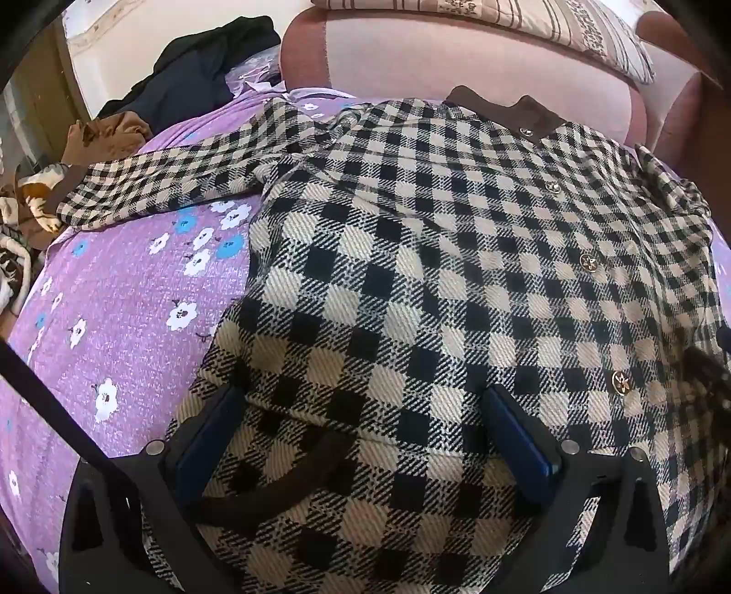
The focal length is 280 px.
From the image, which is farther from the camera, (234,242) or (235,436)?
(234,242)

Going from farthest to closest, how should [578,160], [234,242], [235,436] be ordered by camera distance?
[578,160], [234,242], [235,436]

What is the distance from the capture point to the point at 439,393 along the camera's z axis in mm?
105

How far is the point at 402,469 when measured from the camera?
89 millimetres

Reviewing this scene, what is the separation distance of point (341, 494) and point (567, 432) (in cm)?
9.6

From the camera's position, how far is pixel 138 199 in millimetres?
210

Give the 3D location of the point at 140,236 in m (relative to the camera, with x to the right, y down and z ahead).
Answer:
(-0.196, -0.061, 0.185)

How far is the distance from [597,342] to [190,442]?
17.9 centimetres

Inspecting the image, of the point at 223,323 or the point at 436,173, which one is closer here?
the point at 223,323

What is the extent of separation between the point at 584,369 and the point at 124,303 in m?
0.28

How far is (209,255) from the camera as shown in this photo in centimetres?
16.4

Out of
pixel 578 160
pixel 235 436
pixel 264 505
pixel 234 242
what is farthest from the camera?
pixel 578 160

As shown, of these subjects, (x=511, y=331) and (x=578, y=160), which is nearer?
(x=511, y=331)

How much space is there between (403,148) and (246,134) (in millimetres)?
176

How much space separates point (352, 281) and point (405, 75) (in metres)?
0.44

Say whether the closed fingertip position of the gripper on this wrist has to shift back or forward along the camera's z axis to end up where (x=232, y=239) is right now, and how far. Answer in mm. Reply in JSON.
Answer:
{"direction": "forward", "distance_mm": 40}

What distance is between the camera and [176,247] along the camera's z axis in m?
0.17

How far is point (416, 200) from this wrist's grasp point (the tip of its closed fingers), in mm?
118

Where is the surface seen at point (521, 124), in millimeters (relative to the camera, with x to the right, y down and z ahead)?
(187, -215, 245)

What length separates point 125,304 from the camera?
144 mm

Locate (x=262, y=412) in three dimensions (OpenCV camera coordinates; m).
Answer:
(-0.041, 0.044, 0.104)

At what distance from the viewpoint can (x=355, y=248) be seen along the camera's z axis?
124mm

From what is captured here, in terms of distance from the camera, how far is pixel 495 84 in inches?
12.85

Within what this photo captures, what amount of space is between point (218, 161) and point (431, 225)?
225mm

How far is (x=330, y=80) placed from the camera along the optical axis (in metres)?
0.36

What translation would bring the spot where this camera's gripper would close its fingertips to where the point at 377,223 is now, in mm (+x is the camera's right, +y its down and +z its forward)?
(7, -75, 3)

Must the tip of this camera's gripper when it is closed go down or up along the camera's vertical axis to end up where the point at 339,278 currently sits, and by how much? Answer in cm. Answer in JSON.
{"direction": "up", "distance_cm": 4.6}
